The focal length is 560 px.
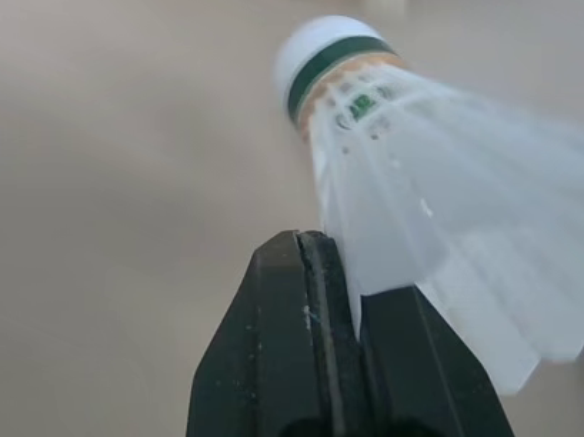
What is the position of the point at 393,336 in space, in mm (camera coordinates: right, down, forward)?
(12, 14, 66)

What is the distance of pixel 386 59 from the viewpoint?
0.12 metres

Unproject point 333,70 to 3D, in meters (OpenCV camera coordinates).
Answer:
(0.008, -0.029, 0.110)

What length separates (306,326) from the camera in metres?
0.07

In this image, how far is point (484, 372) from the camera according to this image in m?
0.07

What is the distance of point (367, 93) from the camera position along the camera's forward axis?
0.10 meters

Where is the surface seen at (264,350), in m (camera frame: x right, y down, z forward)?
(-0.003, 0.015, 0.063)

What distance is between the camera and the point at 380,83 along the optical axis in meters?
0.11

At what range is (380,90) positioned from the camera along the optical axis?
0.348 ft

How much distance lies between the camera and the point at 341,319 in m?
0.07

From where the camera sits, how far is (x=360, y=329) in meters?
0.07

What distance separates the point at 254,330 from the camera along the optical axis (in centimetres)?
6.7
